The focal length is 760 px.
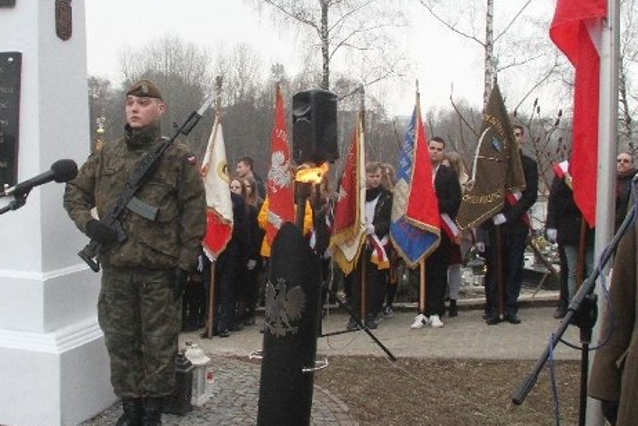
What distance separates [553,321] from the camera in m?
8.95

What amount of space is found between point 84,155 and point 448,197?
479 centimetres

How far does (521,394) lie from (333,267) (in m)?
6.99

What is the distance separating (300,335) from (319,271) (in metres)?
0.40

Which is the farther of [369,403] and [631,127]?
[631,127]

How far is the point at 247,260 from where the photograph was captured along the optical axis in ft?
29.1

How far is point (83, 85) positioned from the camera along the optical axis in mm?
5454

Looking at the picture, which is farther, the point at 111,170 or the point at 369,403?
the point at 369,403

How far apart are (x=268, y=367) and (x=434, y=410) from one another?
6.31ft

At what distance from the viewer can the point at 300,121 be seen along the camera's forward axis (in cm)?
451

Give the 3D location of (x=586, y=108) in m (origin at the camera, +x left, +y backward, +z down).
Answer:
(-1.34, -3.94, -0.53)

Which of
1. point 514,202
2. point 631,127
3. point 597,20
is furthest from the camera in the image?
point 631,127

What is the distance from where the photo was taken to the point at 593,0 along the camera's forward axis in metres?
3.74

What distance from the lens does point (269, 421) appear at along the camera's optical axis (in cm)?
440

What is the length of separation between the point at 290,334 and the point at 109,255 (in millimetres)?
1330

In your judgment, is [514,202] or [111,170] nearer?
[111,170]

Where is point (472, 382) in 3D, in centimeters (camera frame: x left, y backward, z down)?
(-128, -654, 141)

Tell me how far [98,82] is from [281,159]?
3029cm

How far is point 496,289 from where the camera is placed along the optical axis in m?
8.91

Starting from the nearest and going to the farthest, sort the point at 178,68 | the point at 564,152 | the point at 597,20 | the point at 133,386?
the point at 597,20, the point at 133,386, the point at 564,152, the point at 178,68

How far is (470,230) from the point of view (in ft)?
29.8

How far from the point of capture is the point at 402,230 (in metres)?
8.67

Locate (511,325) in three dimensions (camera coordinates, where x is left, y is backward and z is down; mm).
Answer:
(-2130, -8718, 1246)
